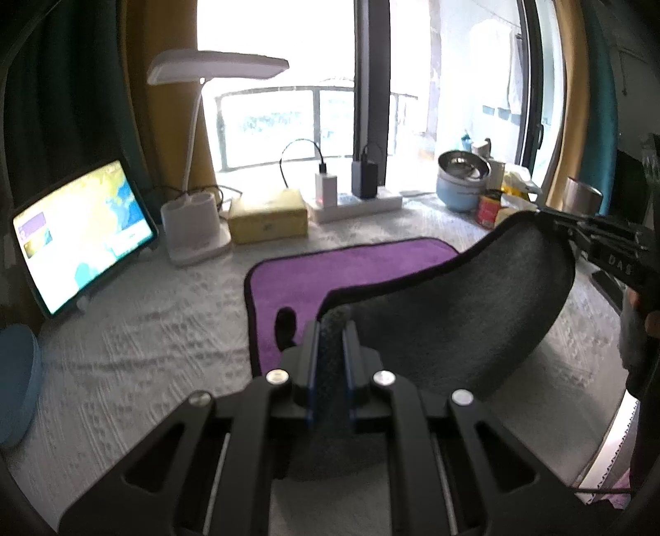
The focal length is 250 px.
Tell me whether the point at 459,71 is closer to the camera than the point at 228,291. Yes or no?
no

How much more distant from the viewpoint is the point at 314,213 than the white desk lamp at 194,231? A rough figure will do.
around 82 millimeters

